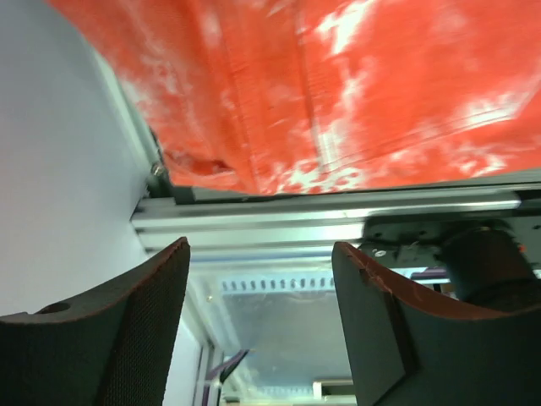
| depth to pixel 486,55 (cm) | 20 |
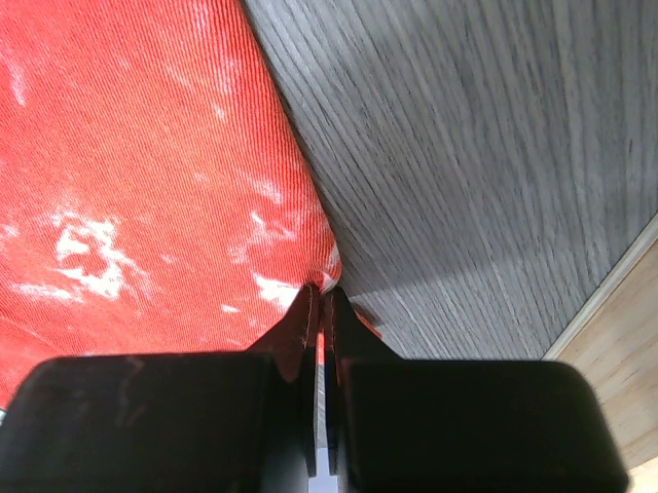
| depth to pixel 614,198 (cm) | 11 |
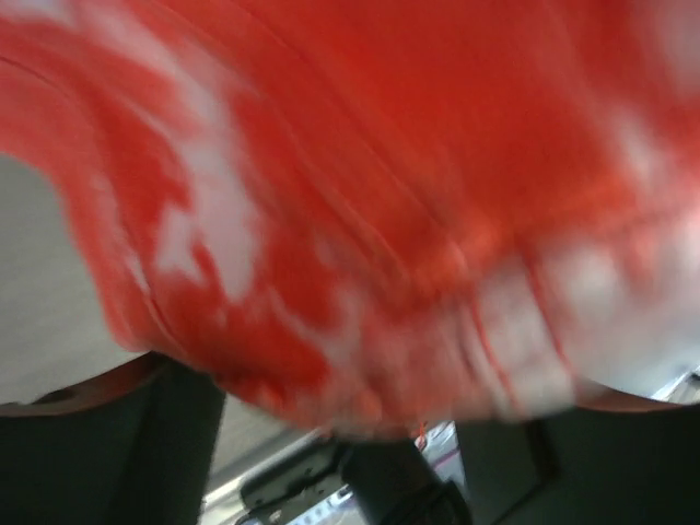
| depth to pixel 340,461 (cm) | 33 |
